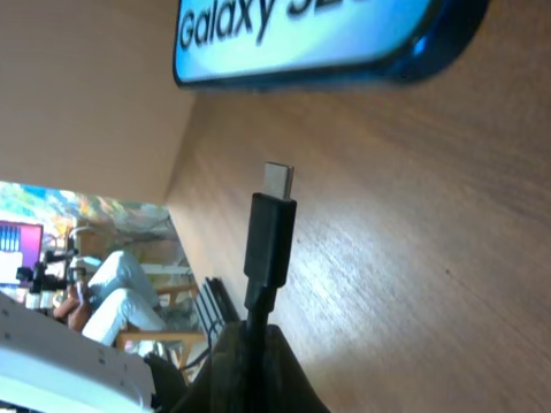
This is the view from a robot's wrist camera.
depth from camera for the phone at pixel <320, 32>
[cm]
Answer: 5.2
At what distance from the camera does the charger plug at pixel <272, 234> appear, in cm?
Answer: 8.7
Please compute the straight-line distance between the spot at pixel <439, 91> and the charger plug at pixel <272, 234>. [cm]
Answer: 27.7
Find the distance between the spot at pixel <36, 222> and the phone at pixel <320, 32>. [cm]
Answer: 296.4
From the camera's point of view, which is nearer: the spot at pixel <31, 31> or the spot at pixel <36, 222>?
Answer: spot at pixel <31, 31>
